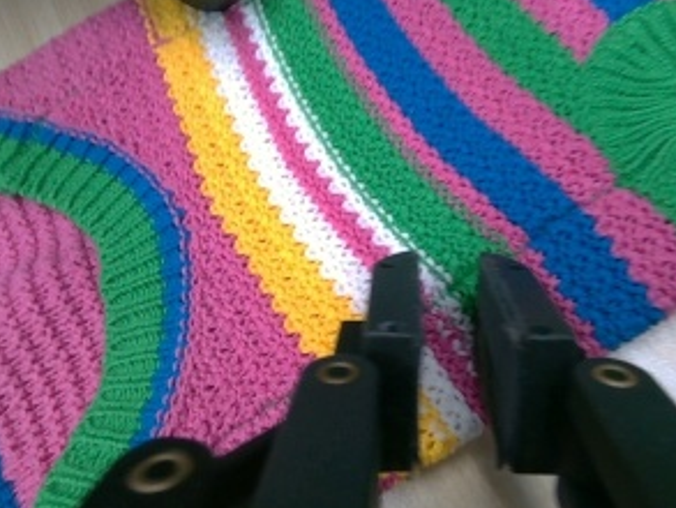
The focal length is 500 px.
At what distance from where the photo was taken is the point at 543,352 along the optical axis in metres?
0.068

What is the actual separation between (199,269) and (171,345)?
0.016 m

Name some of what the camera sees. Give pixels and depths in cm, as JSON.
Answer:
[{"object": "striped knit", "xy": [257, 211], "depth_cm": 11.1}]

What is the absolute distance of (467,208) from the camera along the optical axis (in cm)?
9.7

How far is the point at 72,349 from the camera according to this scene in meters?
0.108

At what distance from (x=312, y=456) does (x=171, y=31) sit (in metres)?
0.140

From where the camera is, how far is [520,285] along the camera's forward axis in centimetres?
8.1

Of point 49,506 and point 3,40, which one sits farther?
point 3,40

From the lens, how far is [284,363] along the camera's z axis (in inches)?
3.73

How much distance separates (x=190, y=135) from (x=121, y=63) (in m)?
0.047

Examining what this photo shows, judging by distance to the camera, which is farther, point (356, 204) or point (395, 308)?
point (356, 204)

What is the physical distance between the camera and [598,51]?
0.119m

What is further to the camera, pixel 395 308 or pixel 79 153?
pixel 79 153

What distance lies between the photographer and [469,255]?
9.4 centimetres

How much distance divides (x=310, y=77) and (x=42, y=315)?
0.086 meters

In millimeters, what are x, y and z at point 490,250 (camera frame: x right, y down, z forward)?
(29, -1, 94)

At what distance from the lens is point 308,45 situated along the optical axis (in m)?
0.141

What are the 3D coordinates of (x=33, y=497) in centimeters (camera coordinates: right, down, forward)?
(-5.7, 4.6, 10.1)
